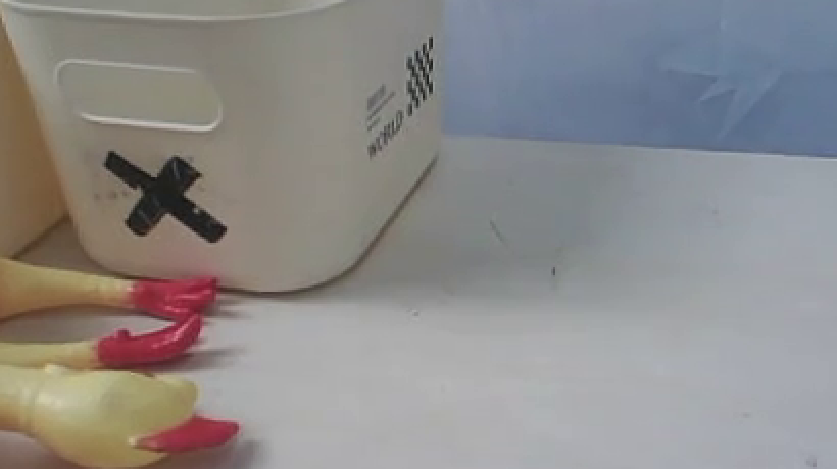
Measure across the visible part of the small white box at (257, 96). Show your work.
True size ≈ 23.2 cm
Opposite edges: (34, 94), (442, 98)
Size in pixels = sqrt((442 - 34)^2 + (98 - 94)^2) = 408 px
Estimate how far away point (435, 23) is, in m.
0.584
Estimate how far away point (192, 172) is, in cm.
47.2
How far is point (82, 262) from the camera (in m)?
0.539
